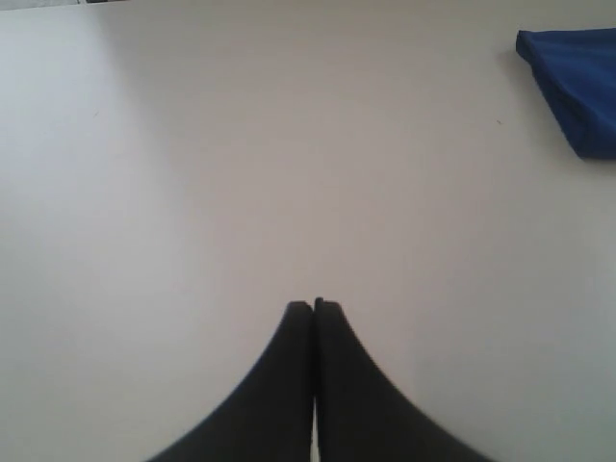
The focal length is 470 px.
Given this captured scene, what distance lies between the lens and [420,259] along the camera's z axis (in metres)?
0.288

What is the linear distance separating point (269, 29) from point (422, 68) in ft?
0.678

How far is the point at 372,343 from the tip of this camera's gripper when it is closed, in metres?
0.139

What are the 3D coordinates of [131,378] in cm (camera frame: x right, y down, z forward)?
(-9.0, 8.7, 24.5)

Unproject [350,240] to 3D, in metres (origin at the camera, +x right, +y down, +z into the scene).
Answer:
(0.029, 0.020, 0.304)

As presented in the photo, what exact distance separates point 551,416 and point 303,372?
0.598 feet

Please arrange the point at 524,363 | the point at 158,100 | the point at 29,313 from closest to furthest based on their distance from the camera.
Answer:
the point at 524,363, the point at 29,313, the point at 158,100

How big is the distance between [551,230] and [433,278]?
86 mm

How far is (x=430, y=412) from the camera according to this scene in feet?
0.724

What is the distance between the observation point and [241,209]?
33.4cm

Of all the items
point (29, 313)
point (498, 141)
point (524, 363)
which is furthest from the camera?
point (498, 141)

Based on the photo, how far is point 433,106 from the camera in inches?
16.31

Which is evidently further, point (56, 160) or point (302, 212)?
point (56, 160)

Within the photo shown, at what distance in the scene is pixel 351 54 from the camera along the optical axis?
1.649ft

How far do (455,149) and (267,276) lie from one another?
18.2 centimetres

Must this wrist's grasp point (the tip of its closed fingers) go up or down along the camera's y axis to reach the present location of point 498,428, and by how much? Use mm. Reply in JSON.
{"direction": "down", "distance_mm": 65}

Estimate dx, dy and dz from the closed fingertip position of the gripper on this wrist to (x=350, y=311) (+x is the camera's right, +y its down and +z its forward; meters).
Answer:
(0.023, 0.025, 0.145)

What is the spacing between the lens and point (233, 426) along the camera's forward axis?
67mm

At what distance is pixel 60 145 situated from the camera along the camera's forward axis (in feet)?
1.352

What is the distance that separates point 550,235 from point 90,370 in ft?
0.905

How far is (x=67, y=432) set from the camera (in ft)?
0.743

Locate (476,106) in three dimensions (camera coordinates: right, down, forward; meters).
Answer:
(0.146, -0.089, 0.409)

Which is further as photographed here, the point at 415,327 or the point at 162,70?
the point at 162,70

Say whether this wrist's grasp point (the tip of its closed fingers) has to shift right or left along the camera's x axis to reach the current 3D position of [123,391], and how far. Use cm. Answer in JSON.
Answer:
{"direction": "left", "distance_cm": 9.3}

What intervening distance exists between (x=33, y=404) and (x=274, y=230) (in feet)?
0.530

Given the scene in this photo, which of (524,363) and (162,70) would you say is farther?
(162,70)

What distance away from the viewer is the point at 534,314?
0.837 feet
